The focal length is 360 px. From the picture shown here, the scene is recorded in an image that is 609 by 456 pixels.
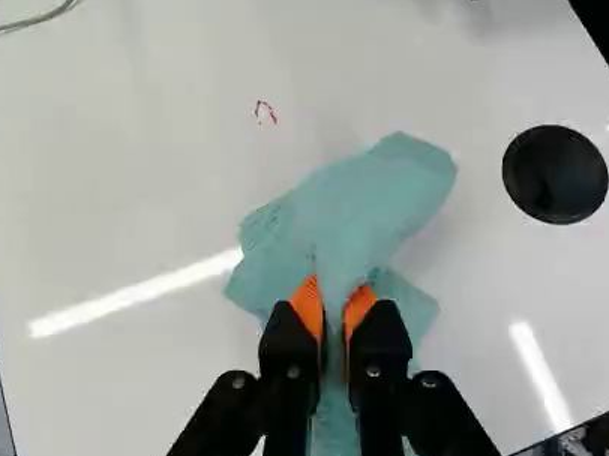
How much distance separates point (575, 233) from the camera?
282 millimetres

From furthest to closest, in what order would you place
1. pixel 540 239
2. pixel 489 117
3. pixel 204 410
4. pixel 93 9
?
pixel 93 9 → pixel 489 117 → pixel 540 239 → pixel 204 410

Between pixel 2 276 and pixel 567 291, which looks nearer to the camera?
pixel 567 291

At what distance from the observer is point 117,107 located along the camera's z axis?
0.347m

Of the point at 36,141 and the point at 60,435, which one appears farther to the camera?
the point at 36,141

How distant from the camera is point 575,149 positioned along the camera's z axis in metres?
0.295

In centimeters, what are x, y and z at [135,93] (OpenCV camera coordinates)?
(-15.7, -12.6, 34.8)

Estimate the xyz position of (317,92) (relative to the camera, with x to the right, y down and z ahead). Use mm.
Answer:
(13, -125, 332)

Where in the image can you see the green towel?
(362,198)

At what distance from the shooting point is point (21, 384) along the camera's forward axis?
0.996 feet

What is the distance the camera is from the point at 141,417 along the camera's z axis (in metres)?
0.289

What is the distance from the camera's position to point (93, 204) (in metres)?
0.329

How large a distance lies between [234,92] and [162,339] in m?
0.226

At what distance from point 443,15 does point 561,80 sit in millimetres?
125

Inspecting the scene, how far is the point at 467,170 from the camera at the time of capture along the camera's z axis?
302mm

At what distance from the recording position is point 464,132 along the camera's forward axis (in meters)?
0.310

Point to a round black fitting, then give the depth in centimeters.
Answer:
[557,174], 29.2 centimeters

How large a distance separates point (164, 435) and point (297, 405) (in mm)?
224

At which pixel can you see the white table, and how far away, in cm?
[135,183], 33.0 cm

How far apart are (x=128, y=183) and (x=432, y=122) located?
0.277 metres
